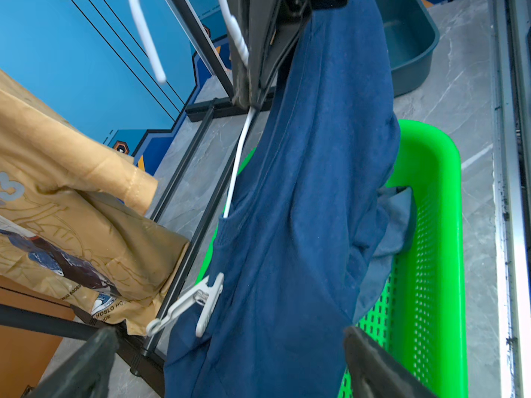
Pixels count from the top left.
The white clothespin at pixel (203,294): left or right of the hand?
A) left B) right
A) left
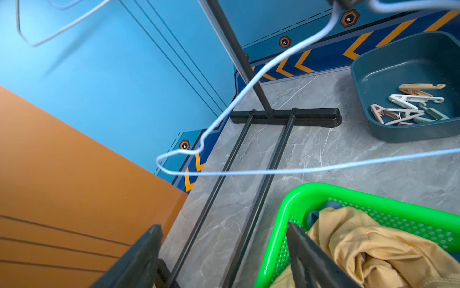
The green basket at pixel (412,224): left or right of the hand?
A) right B) left
A) right
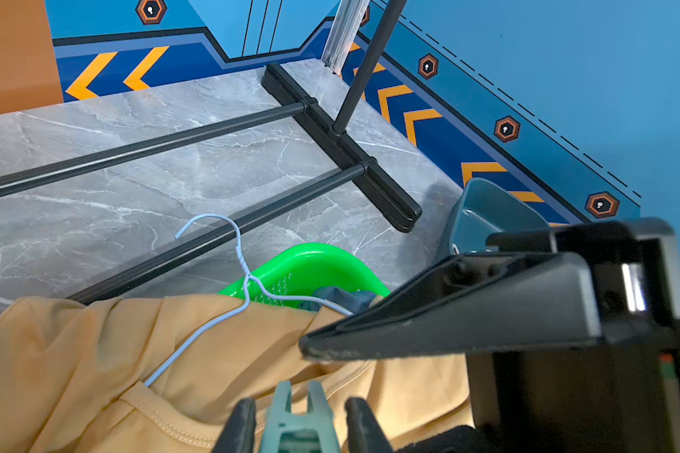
The mustard cloth at pixel (68,452): left or right of the hand?
A) right B) left
B) left
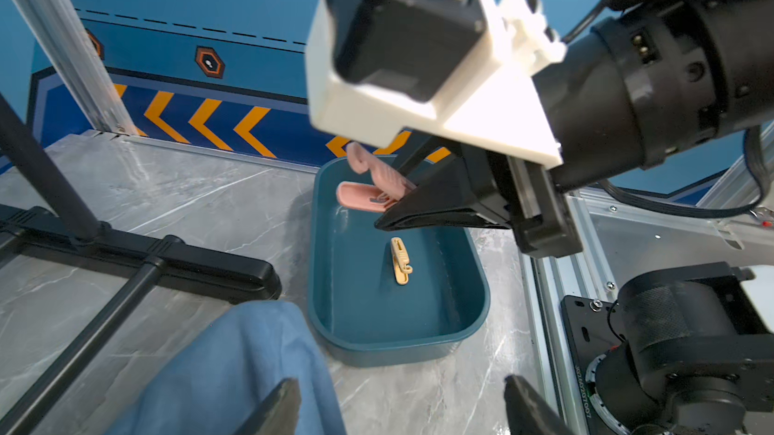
The pink clothespin at pixel (375,197): left or right of the hand?
A) left B) right
A) left
